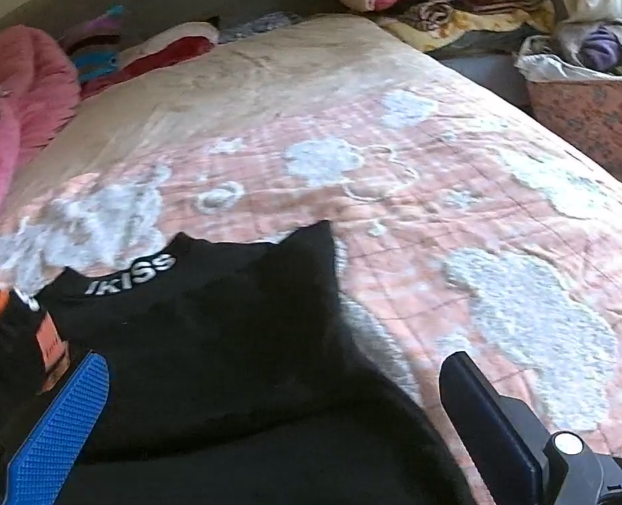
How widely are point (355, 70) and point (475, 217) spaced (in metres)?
0.59

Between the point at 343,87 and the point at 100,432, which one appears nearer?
the point at 100,432

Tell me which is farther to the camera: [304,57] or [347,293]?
[304,57]

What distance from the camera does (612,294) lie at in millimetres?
245

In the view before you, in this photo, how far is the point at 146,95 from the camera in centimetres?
112.0

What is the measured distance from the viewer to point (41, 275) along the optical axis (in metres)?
0.42

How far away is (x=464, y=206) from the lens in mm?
368

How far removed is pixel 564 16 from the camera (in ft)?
3.97

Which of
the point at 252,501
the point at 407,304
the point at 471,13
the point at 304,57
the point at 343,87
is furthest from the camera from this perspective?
the point at 471,13

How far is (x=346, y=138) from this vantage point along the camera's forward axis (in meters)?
0.55

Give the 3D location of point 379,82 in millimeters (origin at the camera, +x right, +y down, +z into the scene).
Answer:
(133, -318, 722)

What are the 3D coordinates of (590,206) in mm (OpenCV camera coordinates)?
(269, -42, 327)

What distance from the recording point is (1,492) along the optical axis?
5.1 centimetres

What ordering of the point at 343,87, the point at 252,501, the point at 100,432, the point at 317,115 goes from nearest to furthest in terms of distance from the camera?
the point at 252,501
the point at 100,432
the point at 317,115
the point at 343,87

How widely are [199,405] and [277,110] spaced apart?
589 millimetres

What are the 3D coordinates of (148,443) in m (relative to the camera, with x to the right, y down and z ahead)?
(-0.098, 0.120, 0.223)

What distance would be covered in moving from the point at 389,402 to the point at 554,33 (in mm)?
1602

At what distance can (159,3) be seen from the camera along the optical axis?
1.57m

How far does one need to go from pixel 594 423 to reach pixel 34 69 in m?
1.99

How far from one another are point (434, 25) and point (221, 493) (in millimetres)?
1546

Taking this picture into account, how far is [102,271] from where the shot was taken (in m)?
0.41

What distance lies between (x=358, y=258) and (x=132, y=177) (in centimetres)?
42.2

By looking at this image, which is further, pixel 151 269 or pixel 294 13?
pixel 294 13
